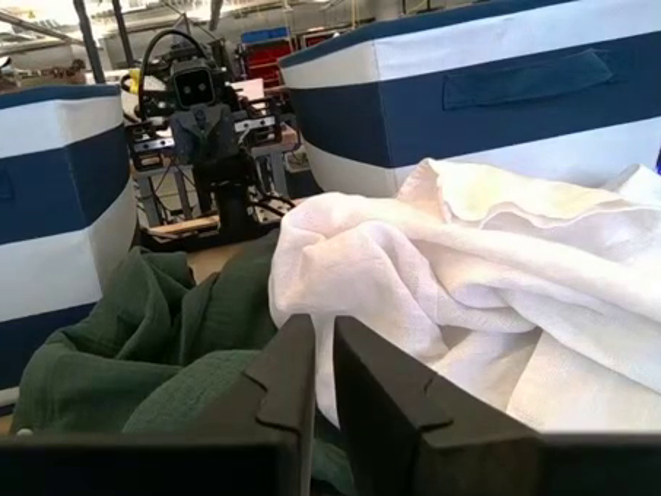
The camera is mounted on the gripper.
Q: Determine whether the white garment seen at <556, 289> or the dark green garment seen at <127, 372> is closer to the gripper's fingertip.
A: The white garment is nearer.
